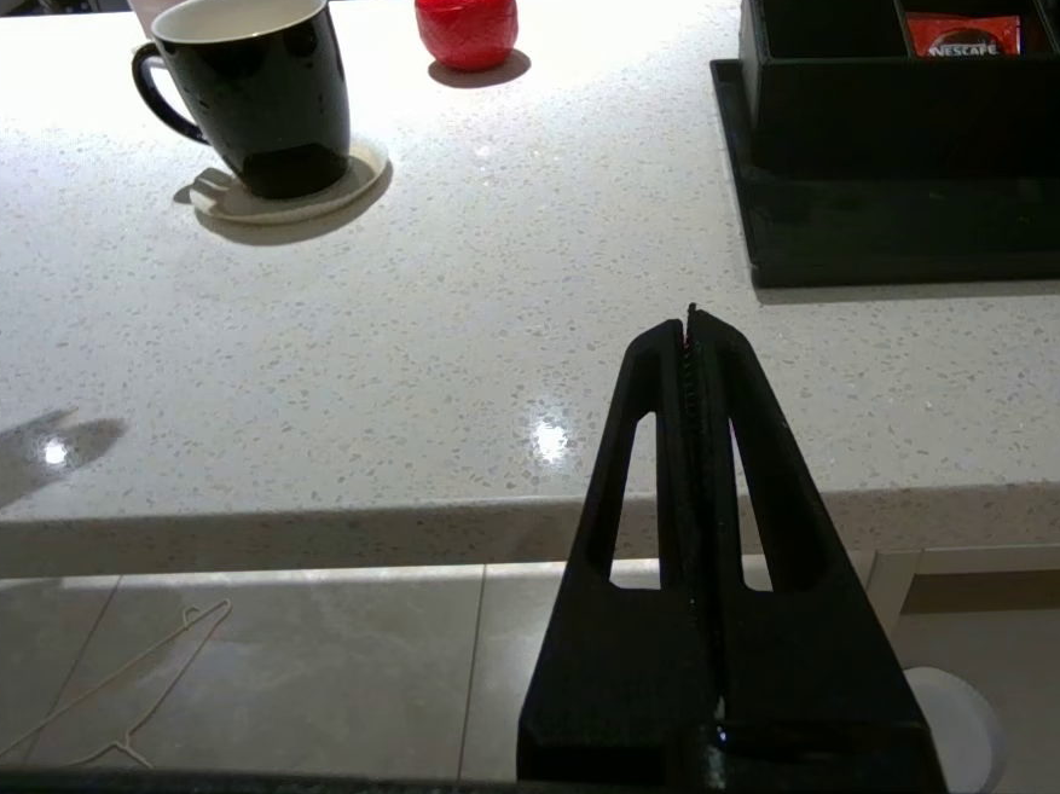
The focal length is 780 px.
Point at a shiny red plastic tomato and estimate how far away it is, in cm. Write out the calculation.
Position in the image: (467, 9)
Opposite edges: (419, 21), (515, 11)
Span in the image = √((515 − 419)² + (21 − 11)²) = 97 px
True span ≈ 6.8 cm
Distance = focal length × true span ÷ span in the image = 780 × 6.8 ÷ 97 = 54.7 cm
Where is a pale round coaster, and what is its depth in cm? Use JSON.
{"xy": [225, 202], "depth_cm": 44.7}
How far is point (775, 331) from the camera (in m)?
0.34
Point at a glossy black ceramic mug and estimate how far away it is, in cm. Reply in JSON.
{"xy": [247, 47], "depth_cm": 38.1}
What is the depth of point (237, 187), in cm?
45.7
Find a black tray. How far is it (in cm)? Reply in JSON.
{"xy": [838, 232], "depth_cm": 38.3}
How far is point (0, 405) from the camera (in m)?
0.33
